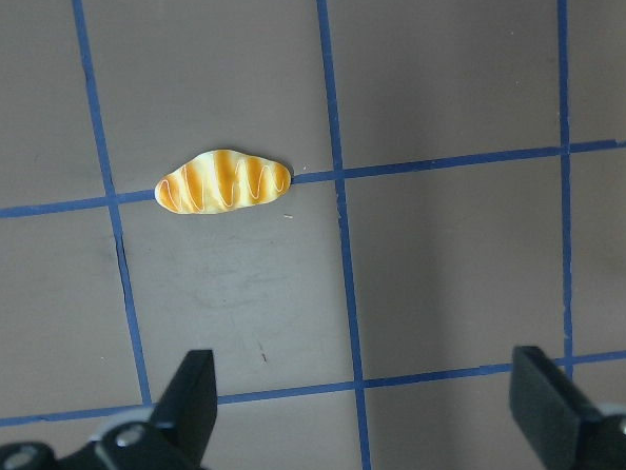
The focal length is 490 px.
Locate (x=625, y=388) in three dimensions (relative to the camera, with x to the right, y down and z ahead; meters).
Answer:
(0.360, 0.177, 0.554)

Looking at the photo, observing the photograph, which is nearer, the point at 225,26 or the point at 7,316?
the point at 225,26

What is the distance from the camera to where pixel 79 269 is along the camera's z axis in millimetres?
533

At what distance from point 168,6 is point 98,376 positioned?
0.399 meters

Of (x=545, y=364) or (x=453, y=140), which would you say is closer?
(x=545, y=364)

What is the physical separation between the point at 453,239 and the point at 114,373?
401 millimetres

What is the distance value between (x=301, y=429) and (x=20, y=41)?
50.2cm

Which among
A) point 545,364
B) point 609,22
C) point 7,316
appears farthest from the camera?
point 7,316

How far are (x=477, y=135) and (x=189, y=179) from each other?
0.298 metres

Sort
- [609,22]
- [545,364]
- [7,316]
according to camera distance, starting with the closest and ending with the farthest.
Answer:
[545,364]
[609,22]
[7,316]

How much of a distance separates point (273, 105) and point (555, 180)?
1.004ft

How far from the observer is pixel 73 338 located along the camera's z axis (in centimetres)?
54.7

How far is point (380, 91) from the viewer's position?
500 mm

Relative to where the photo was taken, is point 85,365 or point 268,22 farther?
point 85,365

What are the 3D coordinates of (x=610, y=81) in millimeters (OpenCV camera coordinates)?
(305, -157, 496)

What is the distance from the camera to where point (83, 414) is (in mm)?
562

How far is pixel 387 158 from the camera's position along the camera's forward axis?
51.1cm

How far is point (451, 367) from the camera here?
55.0 cm

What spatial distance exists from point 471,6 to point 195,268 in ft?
1.275

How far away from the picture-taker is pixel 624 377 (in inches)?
21.73

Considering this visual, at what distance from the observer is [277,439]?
22.30 inches

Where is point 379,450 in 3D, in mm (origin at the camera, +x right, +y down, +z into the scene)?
(78, 250, 568)

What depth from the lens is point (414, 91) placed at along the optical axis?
0.499 metres
